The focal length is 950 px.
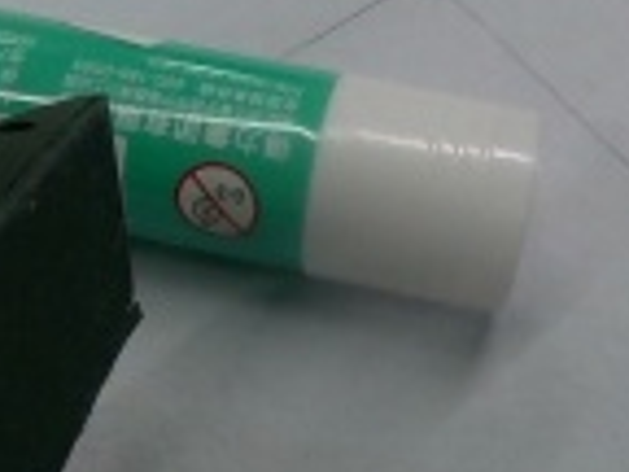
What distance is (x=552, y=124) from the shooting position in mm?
139

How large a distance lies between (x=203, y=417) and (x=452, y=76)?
6.3cm

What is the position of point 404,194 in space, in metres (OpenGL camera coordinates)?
(0.011, 0.005, -0.112)

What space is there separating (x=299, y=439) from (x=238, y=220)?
28mm

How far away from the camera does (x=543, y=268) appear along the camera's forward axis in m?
0.129

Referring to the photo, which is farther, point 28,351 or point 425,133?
point 425,133

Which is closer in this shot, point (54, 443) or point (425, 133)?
point (54, 443)

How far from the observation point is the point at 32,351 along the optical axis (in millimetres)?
85

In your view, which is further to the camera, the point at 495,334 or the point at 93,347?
the point at 495,334

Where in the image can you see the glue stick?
[133,142]

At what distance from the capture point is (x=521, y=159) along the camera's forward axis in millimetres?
113

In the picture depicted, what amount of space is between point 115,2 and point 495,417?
86 millimetres

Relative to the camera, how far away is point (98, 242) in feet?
0.321

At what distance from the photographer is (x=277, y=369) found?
12.3 cm

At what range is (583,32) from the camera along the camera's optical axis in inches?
5.80

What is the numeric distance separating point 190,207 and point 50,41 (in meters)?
0.026

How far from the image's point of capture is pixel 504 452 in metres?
0.117

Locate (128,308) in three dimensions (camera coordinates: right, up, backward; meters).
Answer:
(-0.021, -0.008, -0.112)
